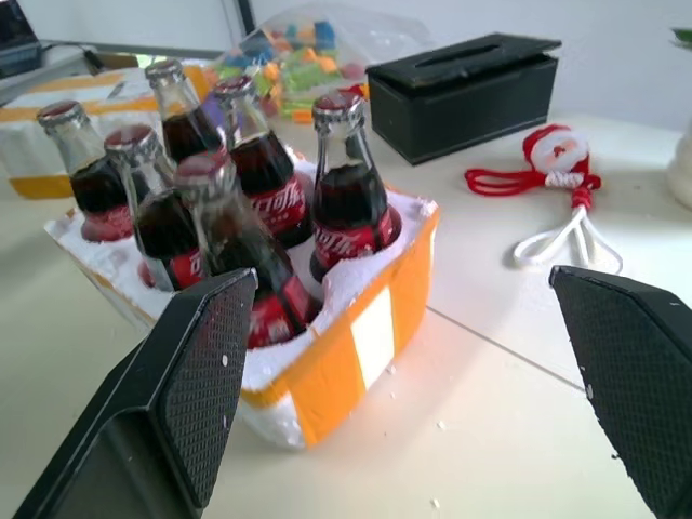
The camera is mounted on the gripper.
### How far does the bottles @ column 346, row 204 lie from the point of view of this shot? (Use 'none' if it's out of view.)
25 centimetres, roughly.

